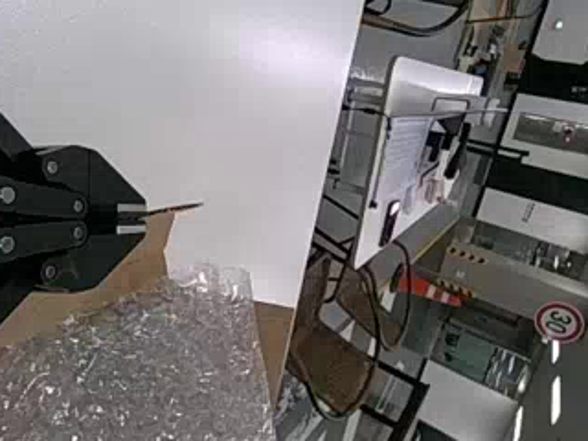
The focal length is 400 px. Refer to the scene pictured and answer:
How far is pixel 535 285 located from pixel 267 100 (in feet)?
26.415

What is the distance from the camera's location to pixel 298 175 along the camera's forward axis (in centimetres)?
51.8

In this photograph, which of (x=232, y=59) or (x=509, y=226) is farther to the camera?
(x=509, y=226)

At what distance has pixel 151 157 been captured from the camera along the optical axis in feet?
1.065

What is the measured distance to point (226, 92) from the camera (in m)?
0.368

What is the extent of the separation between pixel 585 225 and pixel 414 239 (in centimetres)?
542.6

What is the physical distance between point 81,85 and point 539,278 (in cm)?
824.7

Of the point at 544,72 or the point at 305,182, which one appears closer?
the point at 305,182

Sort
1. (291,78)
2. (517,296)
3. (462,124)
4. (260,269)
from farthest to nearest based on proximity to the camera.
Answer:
(517,296), (462,124), (260,269), (291,78)

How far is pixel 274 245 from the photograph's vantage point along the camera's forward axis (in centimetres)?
52.6

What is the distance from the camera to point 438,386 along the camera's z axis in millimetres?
8927

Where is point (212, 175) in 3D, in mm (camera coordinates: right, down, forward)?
(-79, -44, 388)

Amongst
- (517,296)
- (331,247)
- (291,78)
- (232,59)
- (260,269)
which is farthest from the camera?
(517,296)

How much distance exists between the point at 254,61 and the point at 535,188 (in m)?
10.262

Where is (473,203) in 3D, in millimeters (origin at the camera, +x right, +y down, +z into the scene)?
(4492, -440, 9813)

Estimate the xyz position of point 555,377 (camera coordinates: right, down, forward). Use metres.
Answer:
(4.868, 2.926, 7.195)

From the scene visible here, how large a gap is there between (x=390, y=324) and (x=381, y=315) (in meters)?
0.084

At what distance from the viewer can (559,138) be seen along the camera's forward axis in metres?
8.535

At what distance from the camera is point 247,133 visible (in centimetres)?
40.9

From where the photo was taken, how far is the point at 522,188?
9.110 meters

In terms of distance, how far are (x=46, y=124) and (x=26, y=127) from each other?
0.012 meters

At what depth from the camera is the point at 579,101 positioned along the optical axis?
321.34 inches

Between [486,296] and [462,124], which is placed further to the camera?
[486,296]
